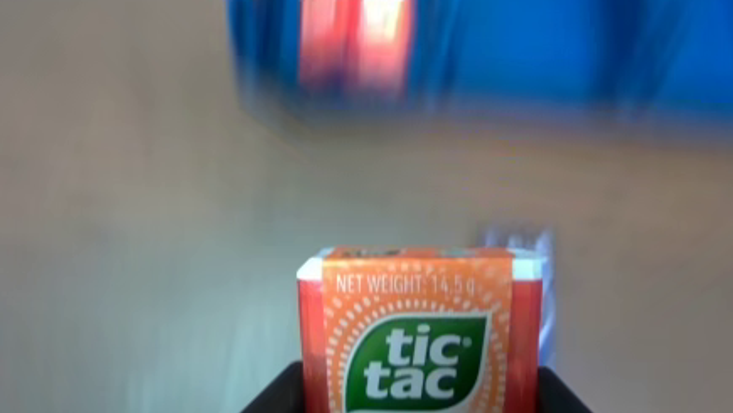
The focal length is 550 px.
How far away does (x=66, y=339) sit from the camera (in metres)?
0.276

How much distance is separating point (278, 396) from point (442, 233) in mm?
211

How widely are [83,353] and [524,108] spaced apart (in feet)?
0.858

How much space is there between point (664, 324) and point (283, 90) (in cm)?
23.7

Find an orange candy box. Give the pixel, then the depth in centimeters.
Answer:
(418, 391), 7.6 centimeters

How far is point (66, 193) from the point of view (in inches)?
11.64

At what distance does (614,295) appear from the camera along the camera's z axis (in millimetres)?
277

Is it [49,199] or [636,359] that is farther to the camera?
[49,199]

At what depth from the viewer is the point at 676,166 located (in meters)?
0.296

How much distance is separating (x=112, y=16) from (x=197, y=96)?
2.89 inches

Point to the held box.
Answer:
[536,280]

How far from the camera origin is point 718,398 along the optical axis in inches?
10.36

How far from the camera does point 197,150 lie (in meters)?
0.301

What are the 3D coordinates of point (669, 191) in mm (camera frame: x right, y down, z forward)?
(170, -8, 292)

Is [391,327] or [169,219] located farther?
[169,219]

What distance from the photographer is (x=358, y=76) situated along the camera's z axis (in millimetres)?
296

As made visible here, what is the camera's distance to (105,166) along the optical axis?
0.300 metres

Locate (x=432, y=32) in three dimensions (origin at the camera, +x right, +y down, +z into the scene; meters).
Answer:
(0.037, -0.097, 0.302)
